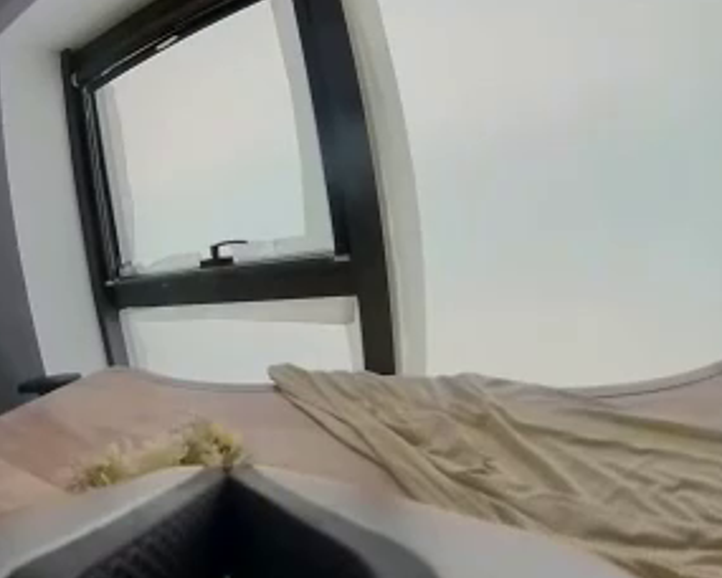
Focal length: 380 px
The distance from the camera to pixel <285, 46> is 0.908 metres.
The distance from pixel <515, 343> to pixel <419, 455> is 0.612 metres.
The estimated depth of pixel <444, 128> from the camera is 0.900 metres.
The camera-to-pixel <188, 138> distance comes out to 1.018 metres.
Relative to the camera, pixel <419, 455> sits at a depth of 0.436 metres.
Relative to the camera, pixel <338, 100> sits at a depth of 0.829 metres.
